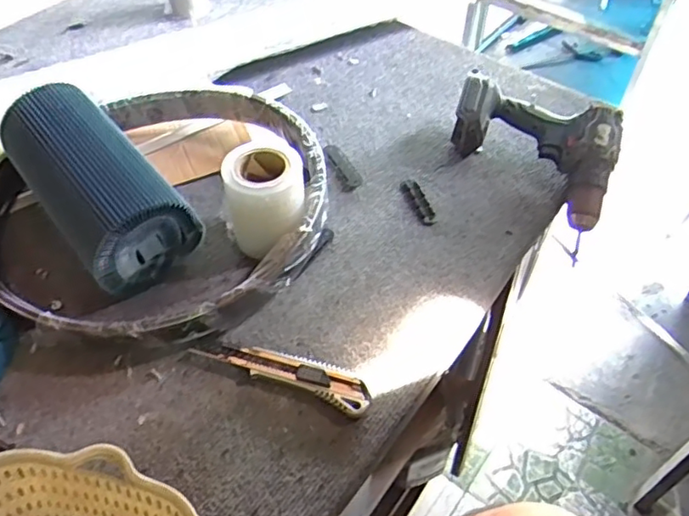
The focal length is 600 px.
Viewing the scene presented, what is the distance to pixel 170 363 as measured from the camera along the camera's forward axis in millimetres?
590

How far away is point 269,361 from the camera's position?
1.881ft

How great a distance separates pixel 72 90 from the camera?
68.3 centimetres

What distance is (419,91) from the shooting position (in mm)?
898

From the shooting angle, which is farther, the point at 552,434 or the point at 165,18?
the point at 552,434

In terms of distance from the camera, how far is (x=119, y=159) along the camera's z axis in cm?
62.5

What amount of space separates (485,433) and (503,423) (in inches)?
2.50

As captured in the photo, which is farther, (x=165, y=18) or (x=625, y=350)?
(x=625, y=350)

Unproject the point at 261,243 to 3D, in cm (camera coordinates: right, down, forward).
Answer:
(-9.0, -1.5, 65.6)

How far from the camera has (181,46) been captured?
0.938 metres

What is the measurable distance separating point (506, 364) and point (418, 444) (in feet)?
2.263

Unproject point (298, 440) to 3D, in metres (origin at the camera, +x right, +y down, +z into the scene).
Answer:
(-0.041, 0.163, 0.540)

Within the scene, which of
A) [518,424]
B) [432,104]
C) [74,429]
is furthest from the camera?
[518,424]

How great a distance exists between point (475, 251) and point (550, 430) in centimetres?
128.0

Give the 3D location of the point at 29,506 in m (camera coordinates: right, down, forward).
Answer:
(-0.241, 0.190, 0.472)

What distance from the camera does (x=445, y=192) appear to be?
0.750m

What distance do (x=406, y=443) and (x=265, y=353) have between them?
716mm

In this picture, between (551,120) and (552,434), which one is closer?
(551,120)

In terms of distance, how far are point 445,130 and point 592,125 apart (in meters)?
0.195

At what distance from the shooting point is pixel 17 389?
0.572 metres

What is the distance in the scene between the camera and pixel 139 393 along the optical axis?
0.569m

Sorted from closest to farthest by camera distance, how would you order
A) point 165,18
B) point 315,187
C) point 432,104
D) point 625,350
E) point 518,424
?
point 315,187 < point 432,104 < point 165,18 < point 518,424 < point 625,350

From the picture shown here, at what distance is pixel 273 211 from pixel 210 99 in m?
0.240
